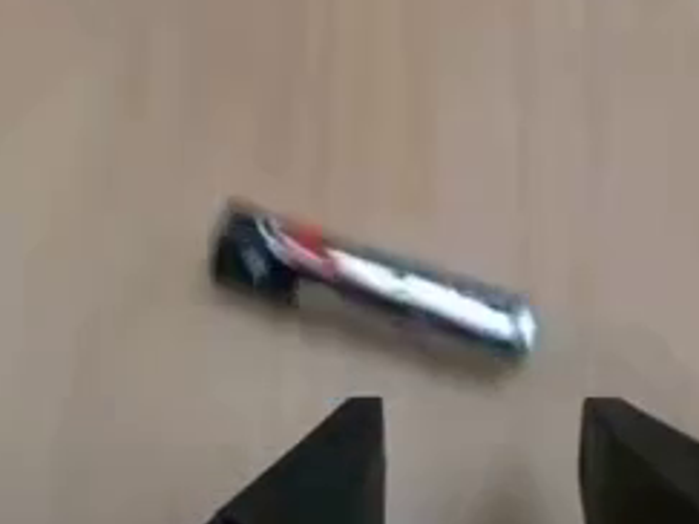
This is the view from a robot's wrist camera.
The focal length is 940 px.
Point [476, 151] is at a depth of 14.0 cm.
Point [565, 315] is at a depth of 13.0 cm.
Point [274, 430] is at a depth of 11.8 cm.
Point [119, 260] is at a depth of 12.4 cm.
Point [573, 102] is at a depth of 14.7 cm.
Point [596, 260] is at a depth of 13.5 cm.
